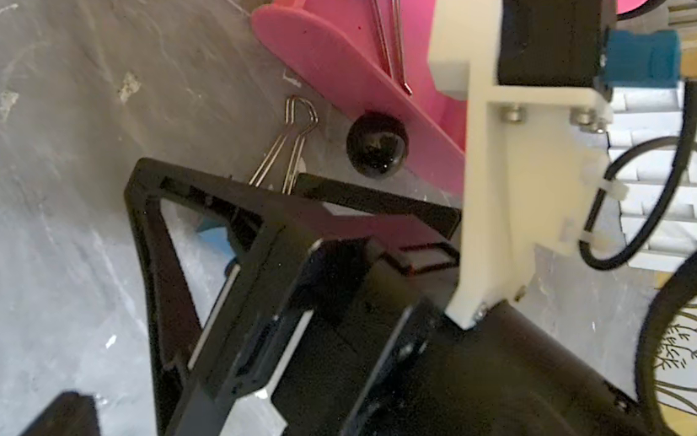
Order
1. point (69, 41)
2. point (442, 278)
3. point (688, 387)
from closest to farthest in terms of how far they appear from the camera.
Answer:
point (442, 278) → point (69, 41) → point (688, 387)

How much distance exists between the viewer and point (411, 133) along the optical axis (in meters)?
0.287

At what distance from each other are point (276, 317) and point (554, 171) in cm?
8.4

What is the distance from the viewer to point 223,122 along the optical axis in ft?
0.772

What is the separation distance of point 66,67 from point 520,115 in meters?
0.149

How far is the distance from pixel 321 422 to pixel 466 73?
3.66 inches

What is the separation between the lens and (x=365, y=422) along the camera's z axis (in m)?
0.152

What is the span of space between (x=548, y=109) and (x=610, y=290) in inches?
19.95

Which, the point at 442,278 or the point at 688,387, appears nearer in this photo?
the point at 442,278

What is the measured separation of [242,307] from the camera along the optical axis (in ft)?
0.442

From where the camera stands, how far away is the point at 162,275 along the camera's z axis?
0.550 feet

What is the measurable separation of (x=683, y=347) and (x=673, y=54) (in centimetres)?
70.1

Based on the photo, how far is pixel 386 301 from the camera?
0.136m

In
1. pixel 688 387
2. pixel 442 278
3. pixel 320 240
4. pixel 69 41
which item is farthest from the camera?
pixel 688 387

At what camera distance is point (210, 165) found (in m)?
0.233

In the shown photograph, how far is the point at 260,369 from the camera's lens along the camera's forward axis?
0.479 ft

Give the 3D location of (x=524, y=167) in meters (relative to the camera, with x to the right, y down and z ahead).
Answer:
(0.048, -0.015, 0.164)

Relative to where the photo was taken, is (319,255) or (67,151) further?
(67,151)

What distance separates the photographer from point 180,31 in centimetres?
21.4

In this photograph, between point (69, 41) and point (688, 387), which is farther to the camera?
point (688, 387)

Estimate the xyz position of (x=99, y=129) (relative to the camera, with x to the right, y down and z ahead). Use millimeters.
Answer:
(-90, -30, 194)

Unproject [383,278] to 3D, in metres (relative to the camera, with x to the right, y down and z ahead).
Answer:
(0.007, 0.012, 0.137)

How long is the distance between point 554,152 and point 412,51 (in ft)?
0.584
